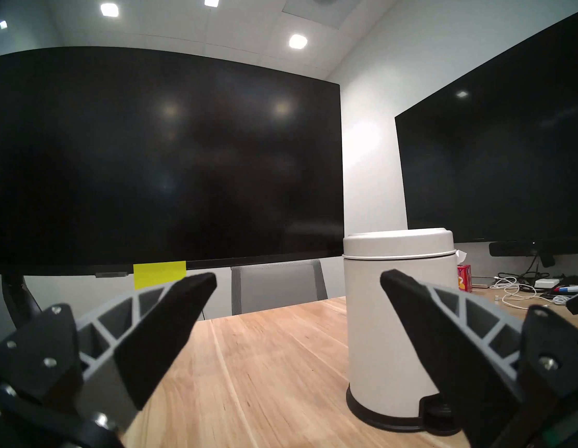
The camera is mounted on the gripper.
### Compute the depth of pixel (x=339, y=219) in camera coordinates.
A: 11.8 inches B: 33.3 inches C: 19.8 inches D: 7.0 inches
C

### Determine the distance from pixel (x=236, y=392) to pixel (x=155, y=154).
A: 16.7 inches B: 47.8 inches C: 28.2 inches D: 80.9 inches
A

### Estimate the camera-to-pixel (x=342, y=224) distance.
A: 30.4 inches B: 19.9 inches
B

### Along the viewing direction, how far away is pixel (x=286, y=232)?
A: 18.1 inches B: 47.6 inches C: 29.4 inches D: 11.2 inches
A

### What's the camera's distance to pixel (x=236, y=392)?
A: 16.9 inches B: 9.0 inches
A

